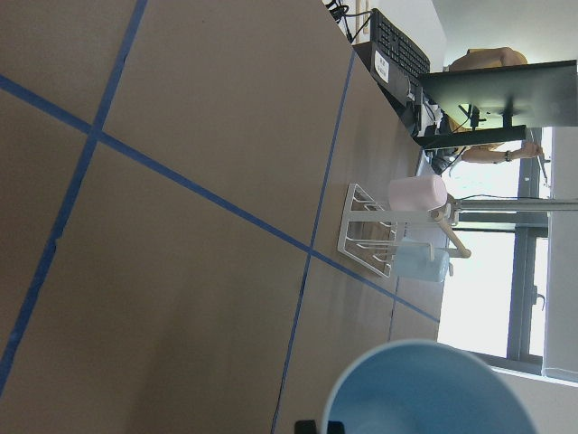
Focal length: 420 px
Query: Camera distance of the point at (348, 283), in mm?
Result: around 801 mm
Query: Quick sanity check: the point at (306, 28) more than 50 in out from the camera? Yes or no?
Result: no
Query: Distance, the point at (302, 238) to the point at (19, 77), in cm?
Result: around 43.5 cm
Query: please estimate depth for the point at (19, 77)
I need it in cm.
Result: around 33.3 cm
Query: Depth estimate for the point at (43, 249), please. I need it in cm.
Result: around 35.2 cm
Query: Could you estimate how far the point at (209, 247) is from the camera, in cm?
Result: around 50.7 cm
